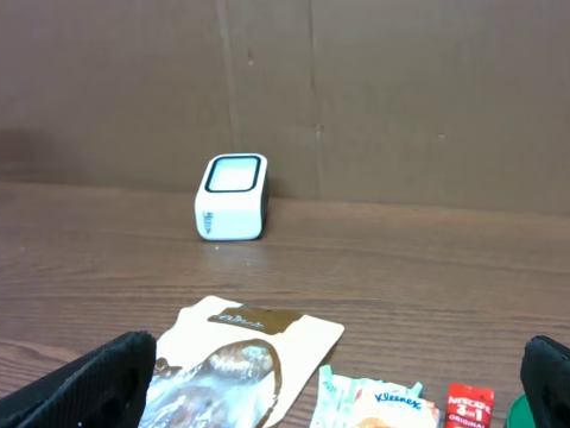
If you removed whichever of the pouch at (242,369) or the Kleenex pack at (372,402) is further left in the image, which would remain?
The Kleenex pack
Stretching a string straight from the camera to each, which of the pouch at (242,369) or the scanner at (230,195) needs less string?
The pouch
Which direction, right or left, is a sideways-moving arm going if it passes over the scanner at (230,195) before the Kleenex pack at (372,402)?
Right
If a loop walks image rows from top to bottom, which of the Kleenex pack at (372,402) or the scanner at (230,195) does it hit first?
The scanner
